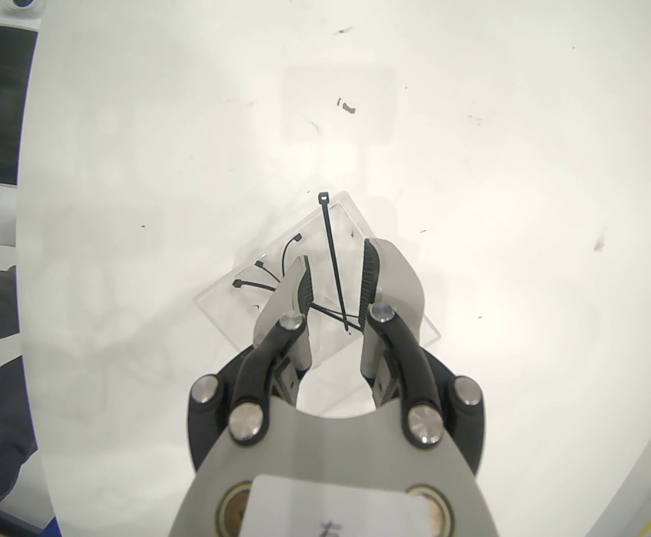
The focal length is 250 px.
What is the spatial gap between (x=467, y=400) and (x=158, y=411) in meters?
0.187

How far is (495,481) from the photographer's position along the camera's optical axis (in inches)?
6.99

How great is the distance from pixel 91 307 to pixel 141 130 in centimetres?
11.0

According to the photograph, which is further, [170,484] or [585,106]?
[170,484]

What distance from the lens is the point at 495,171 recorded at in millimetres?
139

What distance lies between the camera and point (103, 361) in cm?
14.6

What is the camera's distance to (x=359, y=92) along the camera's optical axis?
5.06 inches

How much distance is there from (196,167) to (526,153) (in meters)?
0.189

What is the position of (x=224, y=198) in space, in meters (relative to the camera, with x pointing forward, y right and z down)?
(0.133, -0.057, -0.033)

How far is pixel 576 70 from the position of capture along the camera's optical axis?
132 mm

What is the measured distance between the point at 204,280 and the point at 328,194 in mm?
87

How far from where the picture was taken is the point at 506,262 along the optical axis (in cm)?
14.8

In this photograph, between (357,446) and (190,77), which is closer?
(357,446)

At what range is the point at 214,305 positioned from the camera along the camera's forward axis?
143 millimetres

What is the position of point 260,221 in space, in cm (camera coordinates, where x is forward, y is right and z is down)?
(13.6, -3.7, -2.0)

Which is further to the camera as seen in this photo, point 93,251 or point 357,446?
point 93,251

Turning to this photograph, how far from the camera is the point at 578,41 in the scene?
5.08 inches

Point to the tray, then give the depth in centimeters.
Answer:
(225, 300), 14.3 centimeters
